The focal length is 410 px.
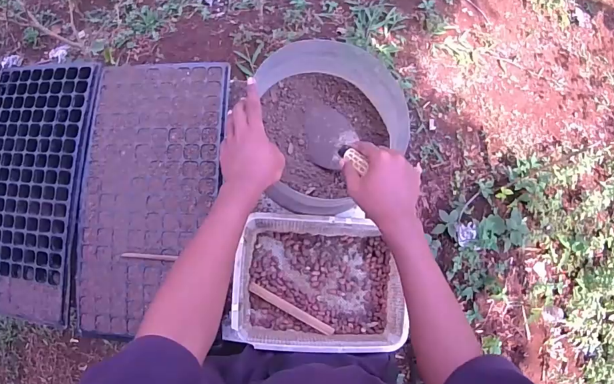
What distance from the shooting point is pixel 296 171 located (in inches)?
25.33

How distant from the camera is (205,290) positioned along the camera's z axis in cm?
40.2

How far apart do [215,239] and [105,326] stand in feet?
1.233

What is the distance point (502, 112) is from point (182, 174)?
1.496 metres

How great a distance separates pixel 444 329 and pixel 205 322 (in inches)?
10.03

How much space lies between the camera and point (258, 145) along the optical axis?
0.540 m

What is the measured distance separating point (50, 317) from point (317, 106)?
632 mm

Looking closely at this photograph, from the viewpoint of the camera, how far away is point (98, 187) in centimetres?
68.9

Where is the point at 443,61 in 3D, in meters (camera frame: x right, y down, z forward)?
(0.602, -0.564, 1.654)

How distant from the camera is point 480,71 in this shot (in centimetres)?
169.7

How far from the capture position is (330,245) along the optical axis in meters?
0.739

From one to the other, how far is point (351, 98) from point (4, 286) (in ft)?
2.534

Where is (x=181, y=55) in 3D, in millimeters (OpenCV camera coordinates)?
(-500, -537, 1503)

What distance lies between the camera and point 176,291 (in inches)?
15.31

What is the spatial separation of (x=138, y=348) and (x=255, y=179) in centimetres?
25.8

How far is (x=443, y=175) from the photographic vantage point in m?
1.565

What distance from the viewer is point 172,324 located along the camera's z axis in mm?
360

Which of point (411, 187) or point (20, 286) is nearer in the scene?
point (411, 187)

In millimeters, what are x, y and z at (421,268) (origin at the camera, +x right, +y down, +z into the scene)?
(130, 87, 447)
